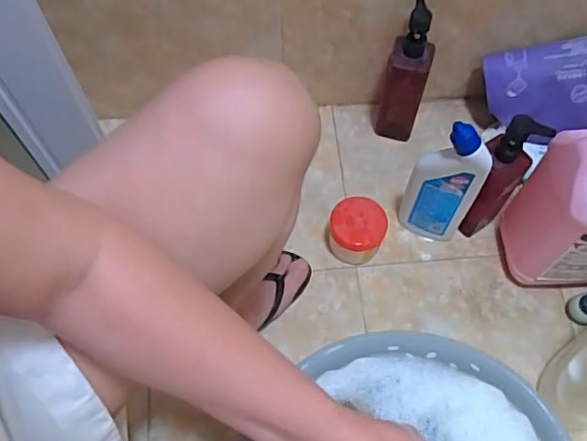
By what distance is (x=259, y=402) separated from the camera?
0.330m

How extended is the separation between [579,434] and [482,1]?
0.521 m

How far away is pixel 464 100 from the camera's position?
78.0 cm

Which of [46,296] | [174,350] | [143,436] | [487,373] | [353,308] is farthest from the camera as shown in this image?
[353,308]

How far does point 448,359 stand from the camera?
0.467 metres

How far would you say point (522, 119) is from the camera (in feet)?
1.869

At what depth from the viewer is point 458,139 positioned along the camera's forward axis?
0.577 m

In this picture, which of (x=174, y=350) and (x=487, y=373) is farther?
(x=487, y=373)

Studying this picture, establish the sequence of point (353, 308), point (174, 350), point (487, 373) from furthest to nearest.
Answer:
1. point (353, 308)
2. point (487, 373)
3. point (174, 350)

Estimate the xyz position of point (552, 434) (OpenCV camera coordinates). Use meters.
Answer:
(0.217, 0.179, 0.428)

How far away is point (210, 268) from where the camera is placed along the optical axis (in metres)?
0.370

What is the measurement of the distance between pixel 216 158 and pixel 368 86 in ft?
1.503

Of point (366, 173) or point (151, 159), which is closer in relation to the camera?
point (151, 159)

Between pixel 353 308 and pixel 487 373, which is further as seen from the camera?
pixel 353 308

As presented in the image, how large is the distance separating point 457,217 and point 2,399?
0.522 meters

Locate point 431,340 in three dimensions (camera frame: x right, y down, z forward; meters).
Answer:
(0.123, 0.107, 0.468)

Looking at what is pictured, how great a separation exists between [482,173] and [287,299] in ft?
0.903

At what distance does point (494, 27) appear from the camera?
26.40 inches

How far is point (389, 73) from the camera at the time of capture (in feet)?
2.209

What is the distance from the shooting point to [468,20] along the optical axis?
0.661m

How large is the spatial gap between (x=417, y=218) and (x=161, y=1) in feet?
1.265

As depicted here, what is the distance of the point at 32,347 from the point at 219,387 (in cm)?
12.6

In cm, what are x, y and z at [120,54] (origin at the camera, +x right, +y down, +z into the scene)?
(-19.3, -18.4, 64.4)
